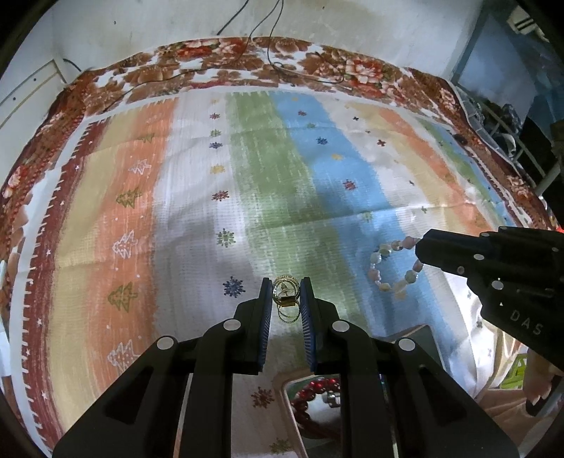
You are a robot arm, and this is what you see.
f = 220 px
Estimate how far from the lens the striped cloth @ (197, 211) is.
254 mm
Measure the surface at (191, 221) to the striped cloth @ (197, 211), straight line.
15 mm
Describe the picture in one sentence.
Black robotic grippers reach over a table covered with striped and floral cloth, with one holding a small gold ring-like item, another near a beaded bracelet, and a container of red beads below.
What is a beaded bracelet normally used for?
It is worn around the wrist as jewellery.
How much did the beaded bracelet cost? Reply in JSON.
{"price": null, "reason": "The price can't be told from the photo."}
